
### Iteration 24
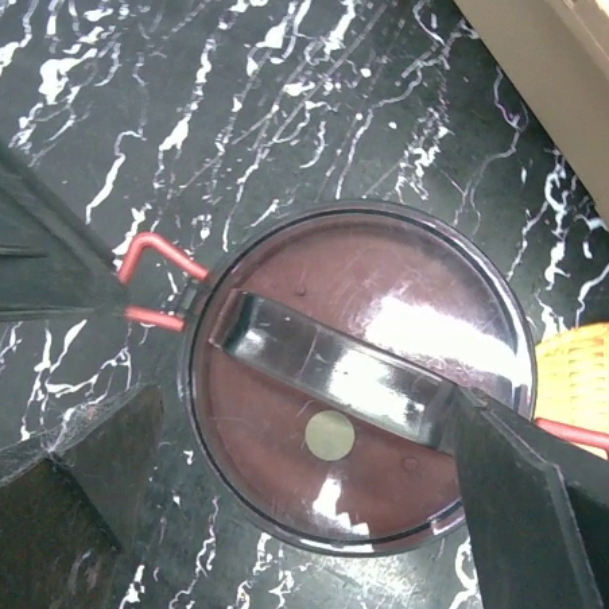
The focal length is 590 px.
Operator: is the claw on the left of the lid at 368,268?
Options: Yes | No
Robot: Yes
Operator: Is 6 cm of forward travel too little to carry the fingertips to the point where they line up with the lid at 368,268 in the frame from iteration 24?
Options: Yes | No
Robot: Yes

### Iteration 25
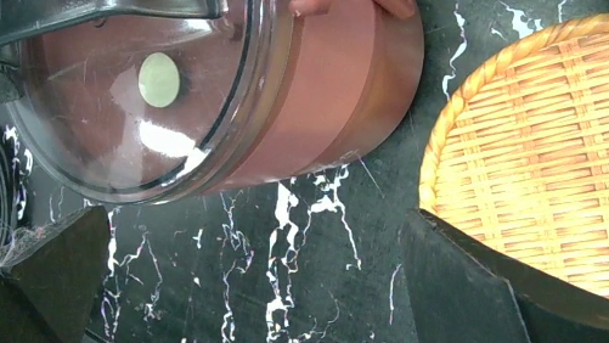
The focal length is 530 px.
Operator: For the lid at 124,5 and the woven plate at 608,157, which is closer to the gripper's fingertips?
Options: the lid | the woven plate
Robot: the lid
